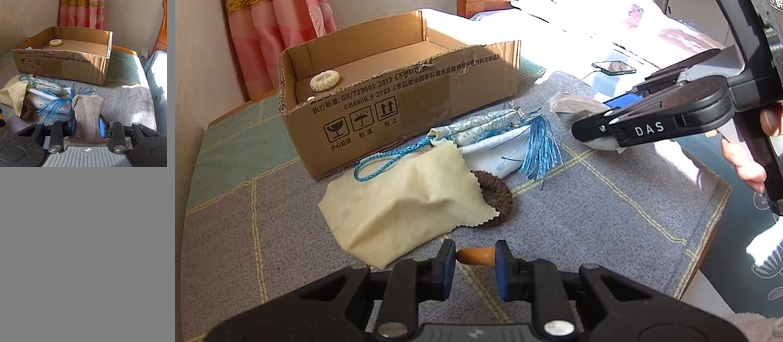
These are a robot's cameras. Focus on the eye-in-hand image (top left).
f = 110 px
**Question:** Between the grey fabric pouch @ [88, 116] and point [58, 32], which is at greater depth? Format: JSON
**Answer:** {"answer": "point [58, 32]"}

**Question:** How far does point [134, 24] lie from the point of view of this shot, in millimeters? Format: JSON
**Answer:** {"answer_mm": 951}

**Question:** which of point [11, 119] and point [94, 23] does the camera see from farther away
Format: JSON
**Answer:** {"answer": "point [94, 23]"}

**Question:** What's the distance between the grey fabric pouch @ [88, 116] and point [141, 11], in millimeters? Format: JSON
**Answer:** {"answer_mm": 1220}

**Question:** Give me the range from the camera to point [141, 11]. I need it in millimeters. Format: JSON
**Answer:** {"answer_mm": 831}

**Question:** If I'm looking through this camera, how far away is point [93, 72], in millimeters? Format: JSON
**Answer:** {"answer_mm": 231}

